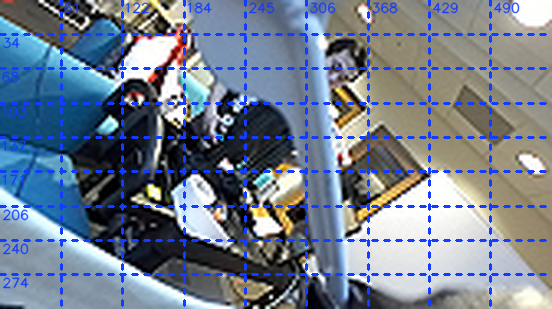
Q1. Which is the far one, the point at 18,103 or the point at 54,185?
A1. the point at 54,185

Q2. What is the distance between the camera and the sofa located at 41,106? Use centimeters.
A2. 90.4 centimetres

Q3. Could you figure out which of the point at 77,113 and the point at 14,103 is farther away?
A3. the point at 77,113

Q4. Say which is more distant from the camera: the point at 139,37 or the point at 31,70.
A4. the point at 139,37

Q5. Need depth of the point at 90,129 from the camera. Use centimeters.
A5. 105.8 centimetres

